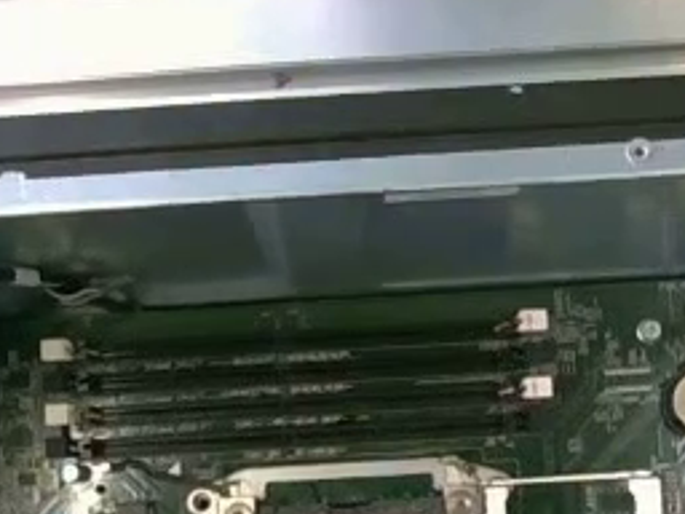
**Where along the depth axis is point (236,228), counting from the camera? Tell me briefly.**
About 0.268 m from the camera.

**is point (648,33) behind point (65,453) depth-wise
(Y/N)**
Y

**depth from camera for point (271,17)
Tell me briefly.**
Roughly 0.390 m.

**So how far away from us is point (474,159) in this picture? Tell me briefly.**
I'd estimate 0.199 m.

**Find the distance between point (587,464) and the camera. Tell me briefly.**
Close to 0.332 m.

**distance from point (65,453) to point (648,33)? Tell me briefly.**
Looks like 0.243 m.

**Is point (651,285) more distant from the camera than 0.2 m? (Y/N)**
Y

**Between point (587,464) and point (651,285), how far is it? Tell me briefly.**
About 0.062 m, straight-line.

